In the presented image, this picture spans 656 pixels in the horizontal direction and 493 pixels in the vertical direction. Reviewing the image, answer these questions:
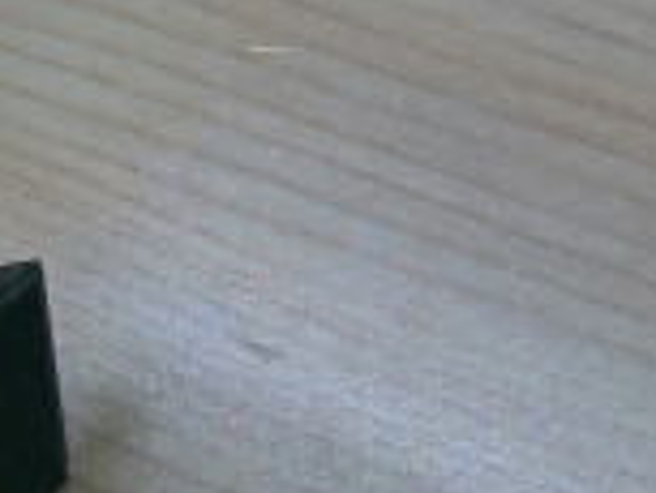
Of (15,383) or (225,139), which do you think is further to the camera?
(225,139)

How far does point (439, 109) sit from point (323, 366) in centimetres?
3.6

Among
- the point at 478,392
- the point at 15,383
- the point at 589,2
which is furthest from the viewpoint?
the point at 589,2

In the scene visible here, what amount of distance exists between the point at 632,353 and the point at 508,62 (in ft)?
0.137

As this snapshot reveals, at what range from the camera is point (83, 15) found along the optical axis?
130 mm

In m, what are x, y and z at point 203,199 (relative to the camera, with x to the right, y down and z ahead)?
(-0.015, -0.006, 0.116)

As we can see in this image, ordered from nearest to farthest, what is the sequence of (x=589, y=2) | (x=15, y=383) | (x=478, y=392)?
(x=15, y=383) < (x=478, y=392) < (x=589, y=2)

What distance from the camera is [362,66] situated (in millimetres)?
122

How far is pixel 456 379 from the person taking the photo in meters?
0.103

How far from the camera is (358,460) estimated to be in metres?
0.100

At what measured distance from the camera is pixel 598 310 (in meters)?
0.104

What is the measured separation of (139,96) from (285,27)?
2.1 centimetres

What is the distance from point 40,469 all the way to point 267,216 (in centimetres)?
4.0

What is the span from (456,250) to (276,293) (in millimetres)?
22

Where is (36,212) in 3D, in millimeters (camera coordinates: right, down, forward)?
(-35, -4, 118)

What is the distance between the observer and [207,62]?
125mm

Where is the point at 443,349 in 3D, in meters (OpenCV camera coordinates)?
(0.013, 0.012, 0.105)

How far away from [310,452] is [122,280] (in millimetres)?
31

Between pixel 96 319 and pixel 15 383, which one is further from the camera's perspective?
pixel 96 319

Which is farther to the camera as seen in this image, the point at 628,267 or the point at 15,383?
the point at 628,267

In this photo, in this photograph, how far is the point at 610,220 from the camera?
0.109 metres

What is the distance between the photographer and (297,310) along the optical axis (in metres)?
0.108

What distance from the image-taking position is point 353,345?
0.106m
